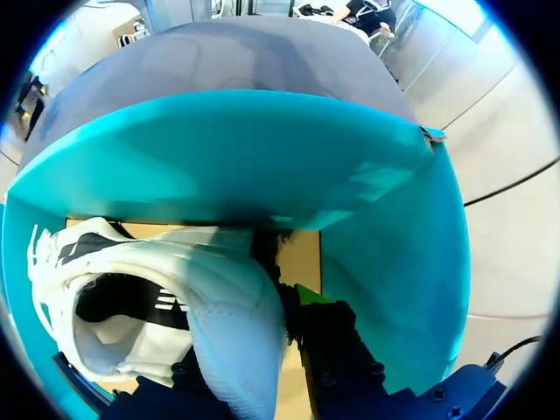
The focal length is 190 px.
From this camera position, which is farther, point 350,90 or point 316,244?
point 350,90

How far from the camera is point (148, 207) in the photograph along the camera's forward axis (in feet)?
0.338

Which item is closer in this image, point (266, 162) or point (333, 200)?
point (266, 162)

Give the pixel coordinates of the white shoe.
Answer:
(175, 272)

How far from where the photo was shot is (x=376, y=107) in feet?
0.781

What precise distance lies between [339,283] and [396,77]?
237.0 cm

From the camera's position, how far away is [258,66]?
0.232 m

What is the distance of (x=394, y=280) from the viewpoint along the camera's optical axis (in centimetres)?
6.5

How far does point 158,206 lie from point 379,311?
13.8cm

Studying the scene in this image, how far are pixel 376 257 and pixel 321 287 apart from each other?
9.0 centimetres

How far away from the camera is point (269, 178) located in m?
0.069

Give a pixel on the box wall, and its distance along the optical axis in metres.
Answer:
[263, 158], 0.057 metres

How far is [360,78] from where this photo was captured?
0.845 feet

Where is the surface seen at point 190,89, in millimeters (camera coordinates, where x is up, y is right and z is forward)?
(185, -131, 206)

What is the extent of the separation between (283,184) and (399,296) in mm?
69

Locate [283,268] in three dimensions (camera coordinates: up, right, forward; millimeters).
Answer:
(-48, 5, 159)

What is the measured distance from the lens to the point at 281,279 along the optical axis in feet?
0.513

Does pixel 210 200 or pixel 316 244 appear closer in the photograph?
pixel 210 200

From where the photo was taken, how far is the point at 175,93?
20.2 centimetres
